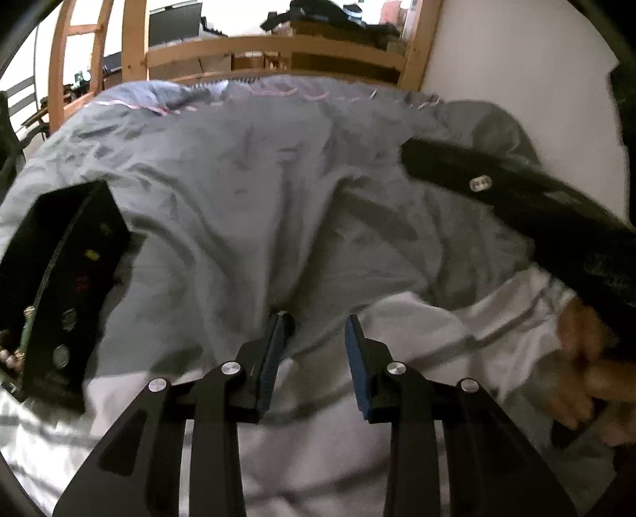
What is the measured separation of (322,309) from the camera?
0.168 m

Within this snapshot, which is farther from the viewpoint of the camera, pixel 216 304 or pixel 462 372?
pixel 216 304

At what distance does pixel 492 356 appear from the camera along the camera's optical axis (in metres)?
0.149

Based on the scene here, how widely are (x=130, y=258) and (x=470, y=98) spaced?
1.044 meters

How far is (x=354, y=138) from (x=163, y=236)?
30.6cm

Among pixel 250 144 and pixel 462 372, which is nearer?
pixel 462 372

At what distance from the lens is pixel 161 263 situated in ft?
0.539

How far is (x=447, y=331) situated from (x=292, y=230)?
0.464 feet

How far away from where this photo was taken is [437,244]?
0.707 ft

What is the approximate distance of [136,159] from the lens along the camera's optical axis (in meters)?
0.248

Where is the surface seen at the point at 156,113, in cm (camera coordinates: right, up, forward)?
(-31.6, 29.9, 34.0)

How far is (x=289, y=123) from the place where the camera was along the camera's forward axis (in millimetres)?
341

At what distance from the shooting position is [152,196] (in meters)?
0.213

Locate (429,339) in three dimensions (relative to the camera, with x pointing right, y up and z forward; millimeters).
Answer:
(67, -44, 130)

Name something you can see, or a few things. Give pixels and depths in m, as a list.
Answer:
- grey duvet (238, 199): 0.217 m

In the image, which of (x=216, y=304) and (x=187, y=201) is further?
(x=187, y=201)

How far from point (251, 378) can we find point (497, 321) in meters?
0.218

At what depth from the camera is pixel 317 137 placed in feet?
1.058
